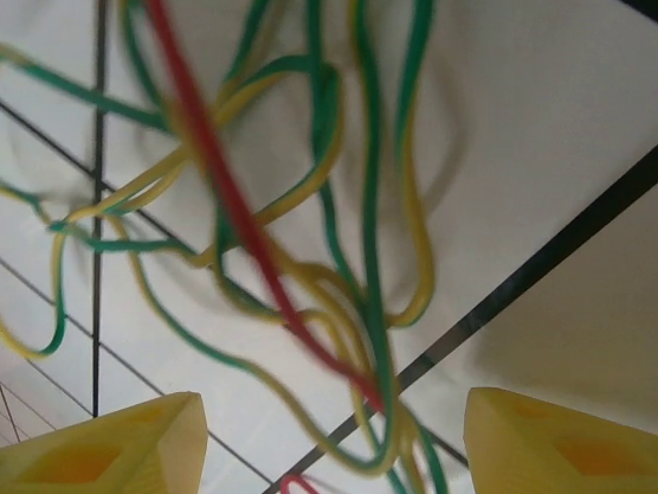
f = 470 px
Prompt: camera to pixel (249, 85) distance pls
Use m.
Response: Roughly 0.08 meters

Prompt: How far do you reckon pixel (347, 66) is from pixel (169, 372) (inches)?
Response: Roughly 6 inches

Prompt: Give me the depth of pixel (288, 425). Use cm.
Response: Roughly 16 centimeters

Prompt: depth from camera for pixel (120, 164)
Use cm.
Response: Roughly 12 centimeters

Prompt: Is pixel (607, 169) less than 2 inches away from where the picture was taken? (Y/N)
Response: N

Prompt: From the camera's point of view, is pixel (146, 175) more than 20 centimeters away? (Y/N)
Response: N

